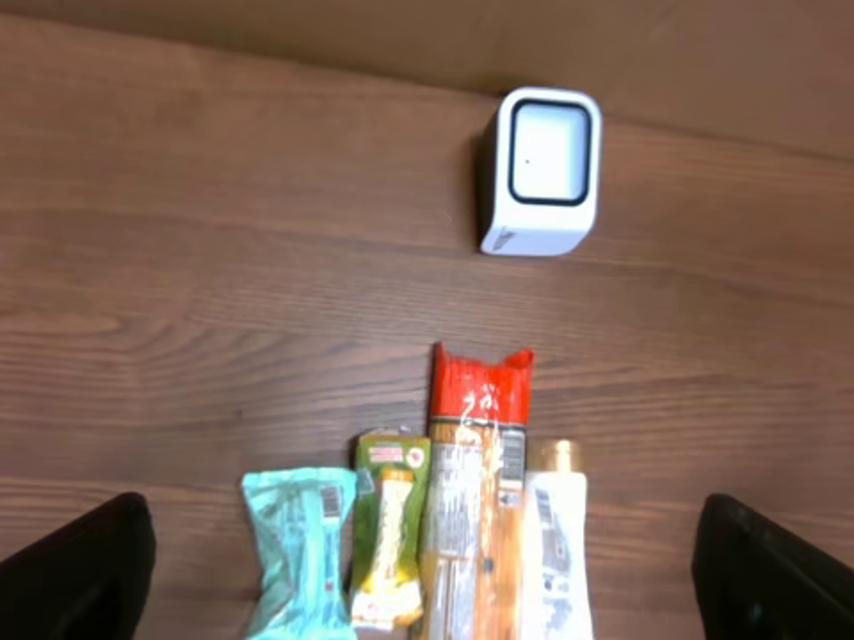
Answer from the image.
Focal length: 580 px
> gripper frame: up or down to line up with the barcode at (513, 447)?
down
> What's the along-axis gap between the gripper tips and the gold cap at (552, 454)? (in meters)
0.288m
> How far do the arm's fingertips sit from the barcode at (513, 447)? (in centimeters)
37.4cm
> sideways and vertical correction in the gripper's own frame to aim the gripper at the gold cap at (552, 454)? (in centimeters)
right: 10.6cm, down: 21.8cm
